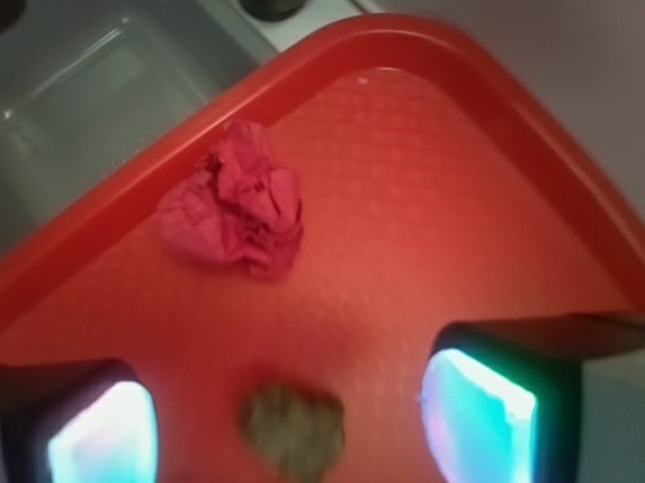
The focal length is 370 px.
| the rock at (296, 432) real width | 3.1 centimetres |
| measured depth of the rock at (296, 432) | 10.7 centimetres |
